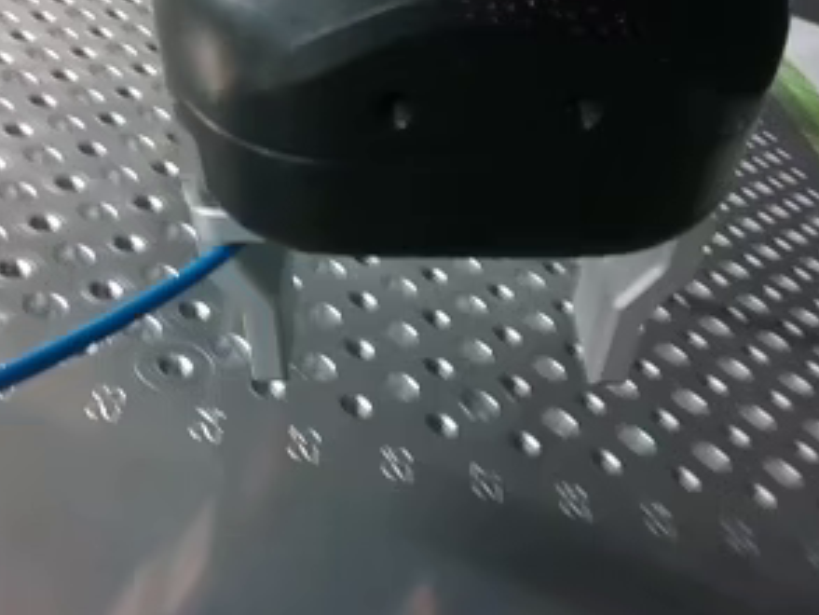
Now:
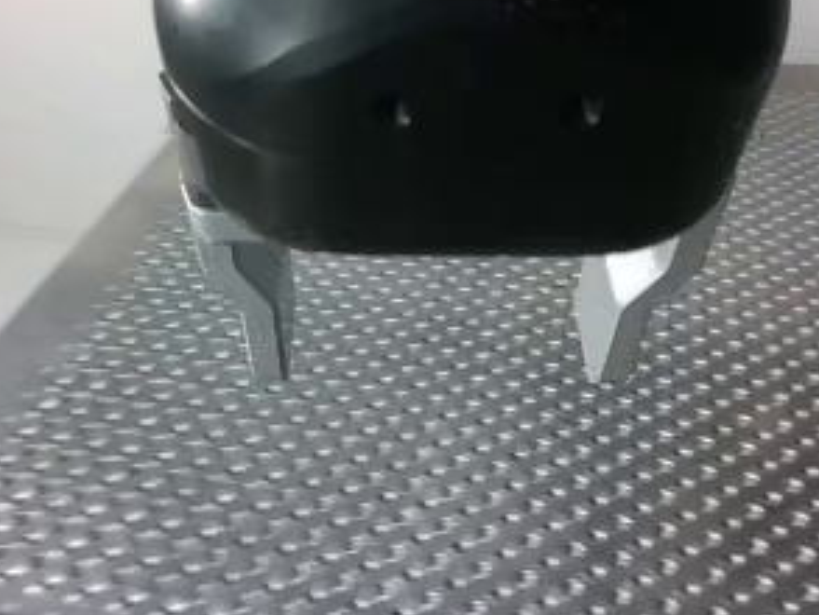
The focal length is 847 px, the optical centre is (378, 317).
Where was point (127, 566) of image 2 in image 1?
out of view
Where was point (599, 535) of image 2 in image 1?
out of view
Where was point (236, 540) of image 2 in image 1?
out of view
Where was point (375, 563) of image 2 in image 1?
out of view
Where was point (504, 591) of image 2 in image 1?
out of view
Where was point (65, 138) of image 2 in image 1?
out of view
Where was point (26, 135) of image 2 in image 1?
out of view
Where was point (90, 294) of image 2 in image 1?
out of view
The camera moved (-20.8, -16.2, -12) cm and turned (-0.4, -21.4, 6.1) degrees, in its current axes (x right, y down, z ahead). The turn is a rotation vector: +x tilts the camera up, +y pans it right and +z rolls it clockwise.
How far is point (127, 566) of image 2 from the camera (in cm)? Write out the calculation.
Match in image 1: out of view, so can't triangulate
Estimated depth ~ 39.3 cm
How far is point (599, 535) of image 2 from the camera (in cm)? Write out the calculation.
Match in image 1: out of view, so can't triangulate
Estimated depth ~ 39.9 cm
